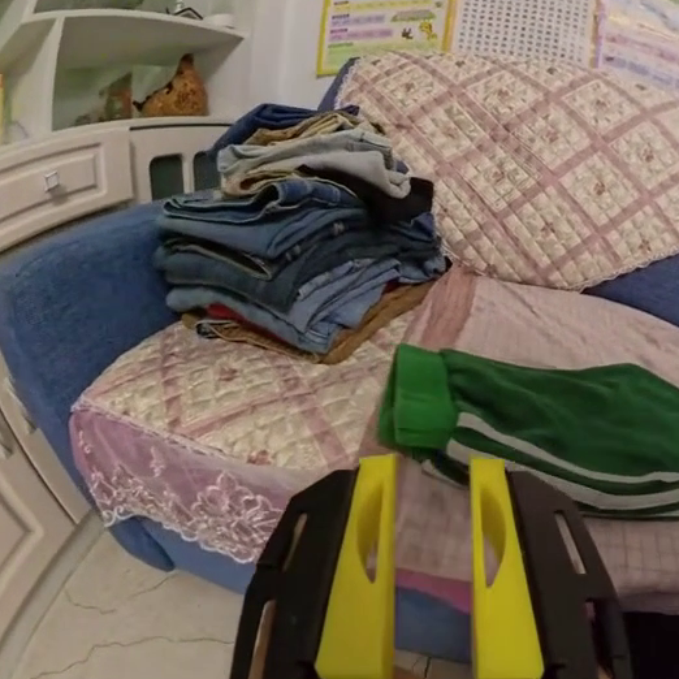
Of the spot at (662, 506) and the spot at (630, 293), the camera is farther from the spot at (630, 293).
From the lens, the spot at (492, 415) is about 367 mm away.
The camera sees the spot at (673, 409) at a depth of 438 mm.
The z-distance from the camera to the spot at (505, 264) is 983 mm.
From where the picture was taken, the spot at (558, 255) is about 905 mm away.
